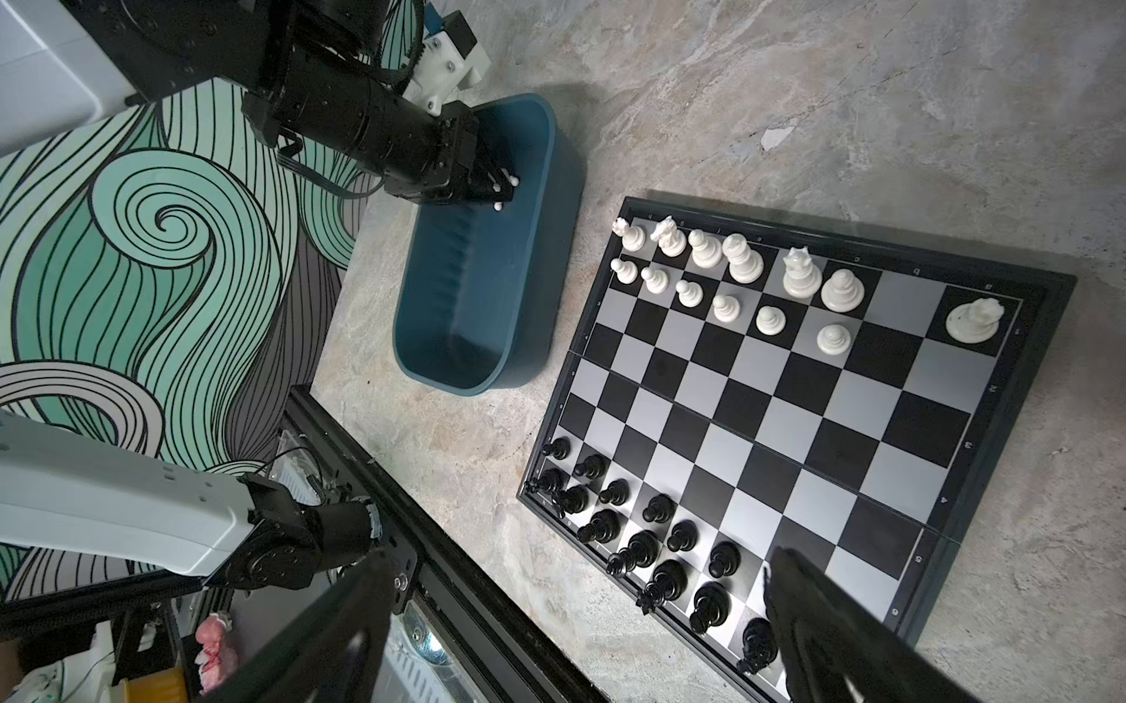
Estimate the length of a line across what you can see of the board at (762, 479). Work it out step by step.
Physical span: about 24.6 cm
Edges: (700, 653), (849, 237)
Span in pixels = sqrt((849 - 700)^2 + (653 - 237)^2) = 442 px
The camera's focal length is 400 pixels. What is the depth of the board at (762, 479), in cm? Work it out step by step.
Distance from the camera = focal length * physical span / span in pixels = 400 * 24.6 / 442 = 22.3 cm
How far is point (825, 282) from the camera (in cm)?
23.2
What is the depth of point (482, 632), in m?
0.354
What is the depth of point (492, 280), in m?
0.415
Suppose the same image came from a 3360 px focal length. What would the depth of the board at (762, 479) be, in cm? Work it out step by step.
Distance from the camera = focal length * physical span / span in pixels = 3360 * 24.6 / 442 = 187.0 cm
